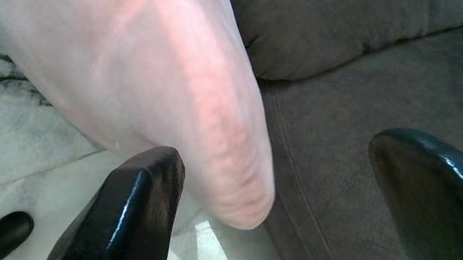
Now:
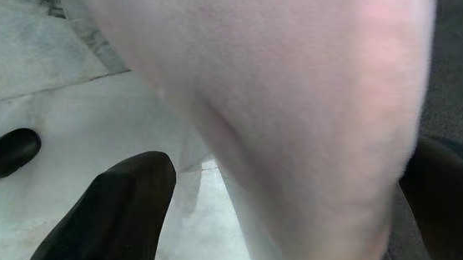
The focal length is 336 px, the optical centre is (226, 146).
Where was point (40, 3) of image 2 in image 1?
[31, 96]
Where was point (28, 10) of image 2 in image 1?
[21, 103]
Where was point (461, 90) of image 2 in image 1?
hidden
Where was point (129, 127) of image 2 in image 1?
hidden
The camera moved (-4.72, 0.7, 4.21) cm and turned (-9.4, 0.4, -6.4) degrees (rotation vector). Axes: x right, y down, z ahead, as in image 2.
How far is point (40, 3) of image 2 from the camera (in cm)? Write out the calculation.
In image 1: (31, 96)
Lens distortion: small
Corrected for the turn = (31, 96) rotated by (9.4, -0.4, 6.4) degrees = (29, 14)
Parallax in x = 29 - 40 = -11 px
Pixels from centre = 29 - 226 = -197 px
Depth = (focal length * move right - pixels from centre * move ahead) / parallax = (336 * (-4.72) - (-197) * 4.21) / (-11) = (-1585.92 - (-829.37)) / (-11) = -756.55 / (-11) = 68.8 cm
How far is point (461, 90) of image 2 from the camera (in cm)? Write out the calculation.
In image 1: hidden, so can't triangulate
Depth ≈ 33.0 cm
